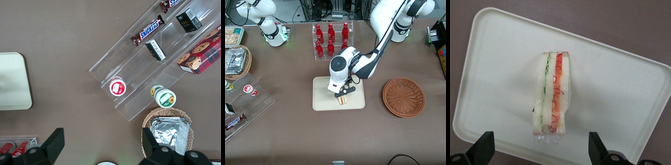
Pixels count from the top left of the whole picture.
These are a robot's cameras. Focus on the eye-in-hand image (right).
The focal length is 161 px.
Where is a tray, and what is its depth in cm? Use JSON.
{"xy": [615, 89], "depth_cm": 30.2}
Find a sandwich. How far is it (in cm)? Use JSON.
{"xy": [552, 93], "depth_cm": 23.6}
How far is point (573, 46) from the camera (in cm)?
28.9
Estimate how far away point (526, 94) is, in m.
0.31
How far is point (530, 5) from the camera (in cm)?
27.9
